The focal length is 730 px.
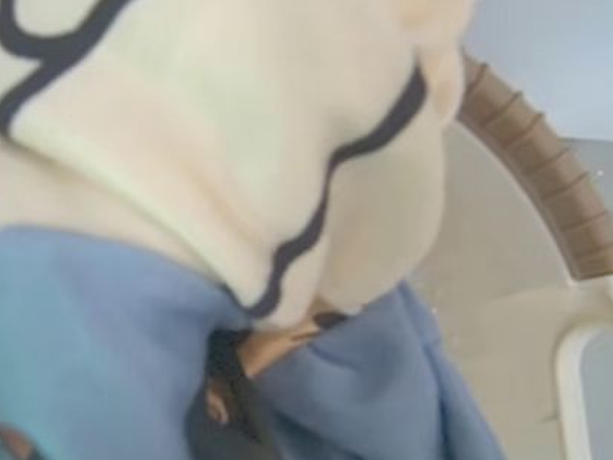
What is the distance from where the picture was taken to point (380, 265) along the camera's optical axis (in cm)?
10.2

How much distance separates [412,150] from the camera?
0.094m

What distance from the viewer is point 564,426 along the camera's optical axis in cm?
16.9

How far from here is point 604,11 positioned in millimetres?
205

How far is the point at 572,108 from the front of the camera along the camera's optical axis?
0.278 metres

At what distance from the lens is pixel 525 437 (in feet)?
0.579

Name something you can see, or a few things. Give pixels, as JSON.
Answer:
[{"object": "clothes", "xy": [136, 101]}]

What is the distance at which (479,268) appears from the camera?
0.174 metres

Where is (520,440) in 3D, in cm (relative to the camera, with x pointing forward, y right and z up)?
(17.7, 4.8, -4.8)

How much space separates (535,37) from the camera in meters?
0.216
